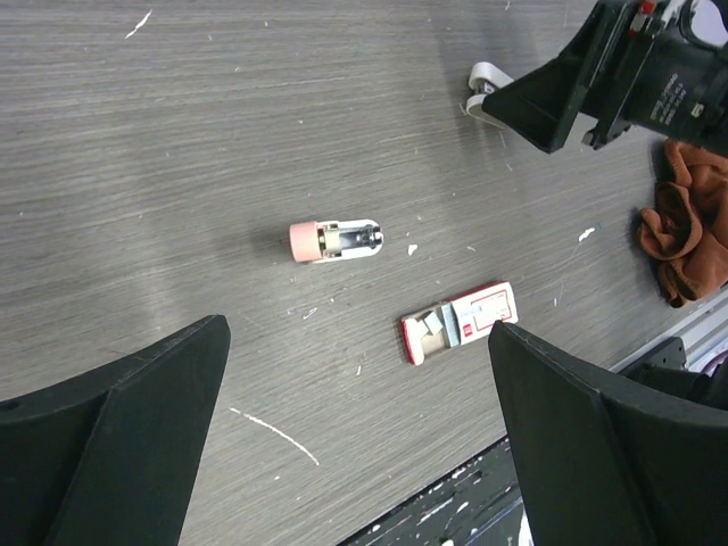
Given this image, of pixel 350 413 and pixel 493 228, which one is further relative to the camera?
pixel 493 228

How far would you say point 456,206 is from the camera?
39.2 centimetres

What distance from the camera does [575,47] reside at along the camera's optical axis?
28.8 centimetres

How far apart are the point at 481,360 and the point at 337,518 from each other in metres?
0.178

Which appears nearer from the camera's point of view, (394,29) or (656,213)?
(394,29)

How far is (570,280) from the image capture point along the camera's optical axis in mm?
467

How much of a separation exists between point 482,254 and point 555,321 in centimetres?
11.9

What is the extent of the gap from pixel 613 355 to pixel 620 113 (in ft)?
0.977

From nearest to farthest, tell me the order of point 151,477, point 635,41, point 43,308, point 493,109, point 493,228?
point 151,477
point 43,308
point 635,41
point 493,109
point 493,228

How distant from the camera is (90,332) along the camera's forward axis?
0.828ft

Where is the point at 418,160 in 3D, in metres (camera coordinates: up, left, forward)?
(0.095, -0.045, 0.373)

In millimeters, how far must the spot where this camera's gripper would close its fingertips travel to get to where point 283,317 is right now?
170

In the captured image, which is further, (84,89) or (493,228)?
(493,228)

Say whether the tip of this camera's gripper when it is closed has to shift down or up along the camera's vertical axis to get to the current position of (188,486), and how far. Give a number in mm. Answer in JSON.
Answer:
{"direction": "down", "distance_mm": 39}

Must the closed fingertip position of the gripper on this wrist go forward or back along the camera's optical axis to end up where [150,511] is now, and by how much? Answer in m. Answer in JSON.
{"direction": "back", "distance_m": 0.054}

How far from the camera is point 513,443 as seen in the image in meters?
0.126

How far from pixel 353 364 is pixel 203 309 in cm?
11.7

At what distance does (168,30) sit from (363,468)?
1.083 ft

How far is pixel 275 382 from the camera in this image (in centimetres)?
30.5

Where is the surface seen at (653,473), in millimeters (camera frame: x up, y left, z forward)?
(-30, -43, 66)

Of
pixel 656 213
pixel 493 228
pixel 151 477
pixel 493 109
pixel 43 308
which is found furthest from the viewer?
pixel 656 213

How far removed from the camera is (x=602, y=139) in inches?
12.59

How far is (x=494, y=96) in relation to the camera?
355 mm

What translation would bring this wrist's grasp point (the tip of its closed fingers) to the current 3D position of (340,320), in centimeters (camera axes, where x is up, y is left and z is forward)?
(-1.7, 1.5, 18.2)

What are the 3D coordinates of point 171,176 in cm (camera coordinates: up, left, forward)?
(6.1, 12.1, 27.7)

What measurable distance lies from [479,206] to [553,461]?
329 millimetres

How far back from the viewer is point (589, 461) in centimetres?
8.4
